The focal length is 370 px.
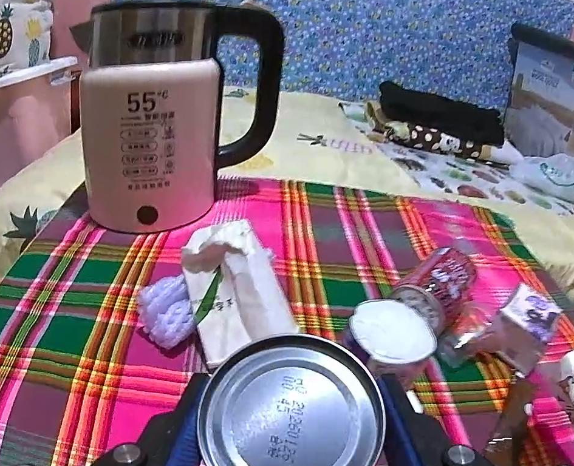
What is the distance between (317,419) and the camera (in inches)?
3.57

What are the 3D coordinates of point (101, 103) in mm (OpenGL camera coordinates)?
(-156, 115, -279)

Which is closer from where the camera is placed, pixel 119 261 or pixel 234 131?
pixel 119 261

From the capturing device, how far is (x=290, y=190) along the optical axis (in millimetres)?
450

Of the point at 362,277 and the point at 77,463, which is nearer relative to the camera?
the point at 77,463

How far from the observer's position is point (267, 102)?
377 mm

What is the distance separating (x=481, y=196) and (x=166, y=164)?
748mm

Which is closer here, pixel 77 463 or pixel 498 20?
pixel 77 463

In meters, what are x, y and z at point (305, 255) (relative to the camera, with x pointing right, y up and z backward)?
(0.017, -0.020, -0.345)

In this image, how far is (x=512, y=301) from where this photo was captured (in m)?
0.259

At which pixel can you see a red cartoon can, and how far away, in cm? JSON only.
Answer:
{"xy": [293, 428], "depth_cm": 9.0}

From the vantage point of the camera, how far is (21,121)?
2.331 feet

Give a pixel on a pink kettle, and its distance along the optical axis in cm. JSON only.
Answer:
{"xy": [150, 152], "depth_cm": 30.8}

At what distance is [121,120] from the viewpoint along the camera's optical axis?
0.287 metres

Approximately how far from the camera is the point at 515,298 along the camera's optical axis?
264mm

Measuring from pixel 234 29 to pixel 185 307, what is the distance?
0.266 metres

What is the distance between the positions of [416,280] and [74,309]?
0.249m

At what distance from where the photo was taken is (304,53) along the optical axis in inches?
50.76

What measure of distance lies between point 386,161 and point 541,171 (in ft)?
1.880
